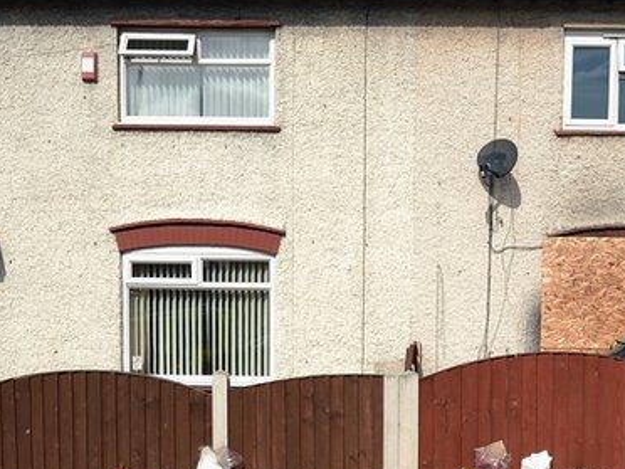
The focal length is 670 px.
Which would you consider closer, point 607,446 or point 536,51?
point 607,446

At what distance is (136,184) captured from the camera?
27.0 feet

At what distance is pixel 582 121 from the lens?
24.2 feet

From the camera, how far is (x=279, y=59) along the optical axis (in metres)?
7.94

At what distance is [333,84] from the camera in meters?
7.83

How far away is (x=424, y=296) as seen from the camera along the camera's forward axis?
7.55 metres

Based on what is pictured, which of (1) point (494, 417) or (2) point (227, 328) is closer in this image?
(1) point (494, 417)

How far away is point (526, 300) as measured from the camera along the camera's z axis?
7.33 metres

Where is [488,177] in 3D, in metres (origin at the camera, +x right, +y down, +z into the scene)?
(2.03, -0.65, 7.38)

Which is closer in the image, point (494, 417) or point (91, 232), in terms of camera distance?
point (494, 417)

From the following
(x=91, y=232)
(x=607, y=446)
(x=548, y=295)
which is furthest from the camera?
(x=91, y=232)

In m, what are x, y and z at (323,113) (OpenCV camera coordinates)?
(0.19, -1.39, 7.83)

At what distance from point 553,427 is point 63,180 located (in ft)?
20.2

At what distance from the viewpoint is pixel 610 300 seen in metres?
6.78

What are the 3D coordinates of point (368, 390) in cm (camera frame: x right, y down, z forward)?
(47, 121, 512)

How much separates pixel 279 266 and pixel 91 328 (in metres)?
2.28

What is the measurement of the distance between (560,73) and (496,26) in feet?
3.02

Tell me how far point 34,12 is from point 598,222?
6.95m

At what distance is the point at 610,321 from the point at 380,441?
10.6 feet

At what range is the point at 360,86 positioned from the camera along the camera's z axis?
777 centimetres

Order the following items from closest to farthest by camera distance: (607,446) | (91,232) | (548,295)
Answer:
1. (607,446)
2. (548,295)
3. (91,232)

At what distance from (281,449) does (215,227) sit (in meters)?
3.35

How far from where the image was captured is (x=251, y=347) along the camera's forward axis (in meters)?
8.01
